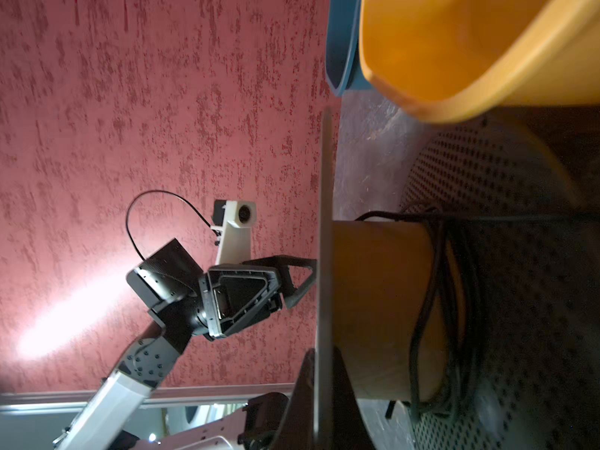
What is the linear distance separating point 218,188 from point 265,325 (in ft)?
1.244

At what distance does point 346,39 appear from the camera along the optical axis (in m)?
0.300

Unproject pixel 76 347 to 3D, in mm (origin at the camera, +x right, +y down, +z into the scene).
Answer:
(-587, 302, 722)

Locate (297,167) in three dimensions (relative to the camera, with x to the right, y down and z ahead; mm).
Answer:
(-4, -133, 619)

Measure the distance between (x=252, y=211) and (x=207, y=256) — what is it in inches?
15.36

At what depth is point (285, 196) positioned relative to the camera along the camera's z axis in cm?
63.7

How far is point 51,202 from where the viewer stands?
2.014 feet

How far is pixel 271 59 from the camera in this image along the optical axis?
1.816 feet

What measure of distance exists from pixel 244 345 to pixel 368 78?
0.752 m

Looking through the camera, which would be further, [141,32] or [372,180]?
[141,32]

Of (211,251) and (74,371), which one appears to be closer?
(211,251)

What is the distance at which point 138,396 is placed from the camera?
0.354 m

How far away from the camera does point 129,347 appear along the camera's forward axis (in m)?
0.345

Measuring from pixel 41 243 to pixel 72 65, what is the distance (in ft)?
1.262

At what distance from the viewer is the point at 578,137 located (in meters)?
0.086

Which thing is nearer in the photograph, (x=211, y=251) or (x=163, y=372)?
(x=163, y=372)

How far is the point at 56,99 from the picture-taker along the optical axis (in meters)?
0.556
